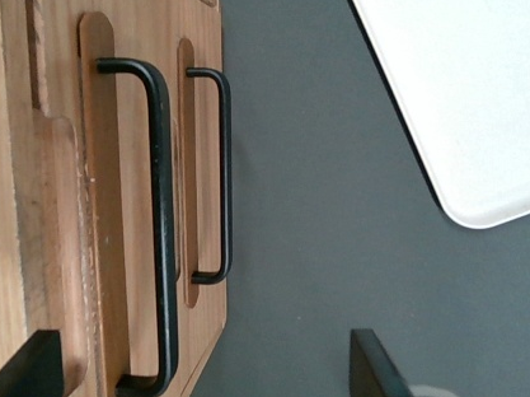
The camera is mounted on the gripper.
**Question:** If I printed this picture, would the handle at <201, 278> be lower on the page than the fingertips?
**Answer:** no

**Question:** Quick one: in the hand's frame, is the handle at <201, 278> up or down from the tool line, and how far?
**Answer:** 0.062 m down

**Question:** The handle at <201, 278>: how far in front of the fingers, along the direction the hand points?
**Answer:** about 0.229 m

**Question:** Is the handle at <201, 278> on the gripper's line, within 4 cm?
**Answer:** no

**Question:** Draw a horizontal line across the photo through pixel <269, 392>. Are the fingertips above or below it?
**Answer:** above

